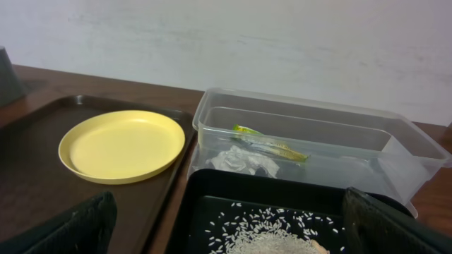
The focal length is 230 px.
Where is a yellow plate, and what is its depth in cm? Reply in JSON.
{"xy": [121, 147], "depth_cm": 37.6}
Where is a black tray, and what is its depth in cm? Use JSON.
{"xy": [219, 188], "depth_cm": 30.5}
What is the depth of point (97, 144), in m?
0.37
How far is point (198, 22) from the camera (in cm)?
52.9
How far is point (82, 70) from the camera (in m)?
0.62
